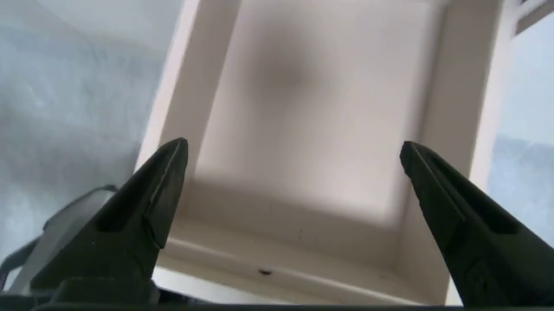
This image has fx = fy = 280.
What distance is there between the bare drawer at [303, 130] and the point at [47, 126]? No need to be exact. 0.84 m
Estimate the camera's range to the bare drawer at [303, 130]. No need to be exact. 0.39 m
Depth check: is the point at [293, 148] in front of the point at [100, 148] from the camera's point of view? Yes
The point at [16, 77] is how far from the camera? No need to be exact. 0.84 m
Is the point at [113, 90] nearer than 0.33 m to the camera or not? No
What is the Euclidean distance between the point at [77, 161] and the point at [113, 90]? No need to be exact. 0.23 m
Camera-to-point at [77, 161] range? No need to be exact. 0.82 m
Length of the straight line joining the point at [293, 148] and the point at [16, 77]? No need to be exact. 0.94 m
